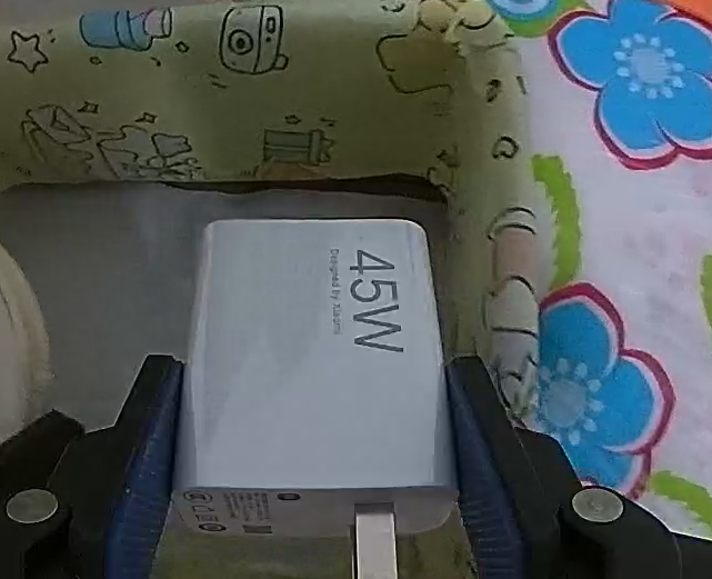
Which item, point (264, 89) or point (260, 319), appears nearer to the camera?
point (260, 319)

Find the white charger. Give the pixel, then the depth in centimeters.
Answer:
(314, 353), 11.5 centimeters

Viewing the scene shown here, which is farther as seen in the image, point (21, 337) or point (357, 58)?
point (357, 58)

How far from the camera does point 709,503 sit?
21.1 cm

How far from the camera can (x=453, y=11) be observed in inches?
6.10

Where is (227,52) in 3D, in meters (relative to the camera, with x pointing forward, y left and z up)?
(0.165, 0.033, 0.060)

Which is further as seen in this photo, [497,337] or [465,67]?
[465,67]

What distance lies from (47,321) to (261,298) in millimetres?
150

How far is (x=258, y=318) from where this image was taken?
119mm

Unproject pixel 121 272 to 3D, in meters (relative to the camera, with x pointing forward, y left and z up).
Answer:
(0.239, 0.085, 0.005)

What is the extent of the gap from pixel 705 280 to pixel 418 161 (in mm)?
119

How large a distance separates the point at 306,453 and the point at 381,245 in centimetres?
4.3

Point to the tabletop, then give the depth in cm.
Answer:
(709, 220), 23.8 cm

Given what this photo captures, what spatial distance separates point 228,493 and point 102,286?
15.7 cm

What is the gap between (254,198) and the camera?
243mm

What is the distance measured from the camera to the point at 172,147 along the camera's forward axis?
209 millimetres

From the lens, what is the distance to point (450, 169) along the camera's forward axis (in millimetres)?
205

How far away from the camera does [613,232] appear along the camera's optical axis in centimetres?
23.9

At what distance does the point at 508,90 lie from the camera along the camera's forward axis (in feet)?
0.490
